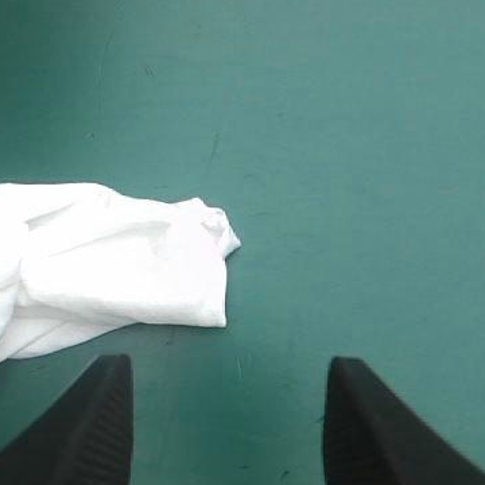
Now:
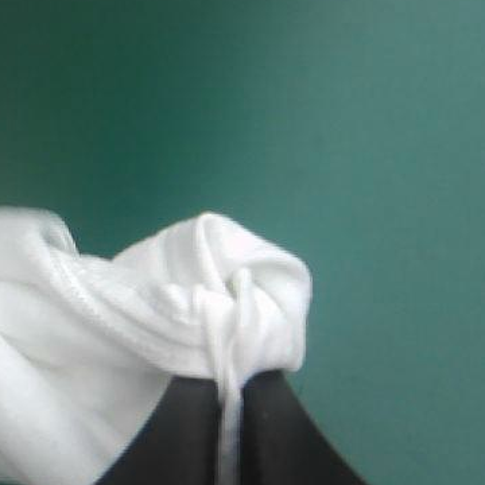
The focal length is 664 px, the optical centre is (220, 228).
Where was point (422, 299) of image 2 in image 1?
[364, 21]
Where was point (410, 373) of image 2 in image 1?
[356, 113]
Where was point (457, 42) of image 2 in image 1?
out of view
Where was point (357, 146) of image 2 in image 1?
out of view
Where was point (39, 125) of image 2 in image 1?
out of view
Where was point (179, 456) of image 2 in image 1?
on the gripper
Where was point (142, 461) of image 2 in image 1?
on the gripper
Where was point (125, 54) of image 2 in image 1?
out of view
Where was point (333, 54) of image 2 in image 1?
out of view
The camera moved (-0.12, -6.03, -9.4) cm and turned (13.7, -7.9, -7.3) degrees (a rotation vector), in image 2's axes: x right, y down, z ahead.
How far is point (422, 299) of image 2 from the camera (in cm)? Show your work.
Match in image 1: (364, 21)
Lens distortion: small
Without the rotation = (364, 21) rotated by (-13.7, 7.9, 7.3) degrees = (471, 206)
Shift in y = 206 − 299 = -93 px
Pixels from centre = 206 − 228 = -22 px
Depth = (focal length × move down − pixels from centre × move ahead) / shift = (664 × (-6.03) − (-22) × (-9.4)) / (-93) = (-4003.92 − 206.8) / (-93) = -4210.72 / (-93) = 45.3 cm
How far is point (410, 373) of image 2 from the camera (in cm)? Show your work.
Match in image 1: (356, 113)
Lens distortion: small
Without the rotation = (356, 113) rotated by (-13.7, 7.9, 7.3) degrees = (457, 296)
Shift in y = 296 − 373 = -77 px
Pixels from centre = 296 − 228 = 68 px
Depth = (focal length × move down − pixels from centre × move ahead) / shift = (664 × (-6.03) − 68 × (-9.4)) / (-77) = (-4003.92 − (-639.2)) / (-77) = -3364.72 / (-77) = 43.7 cm
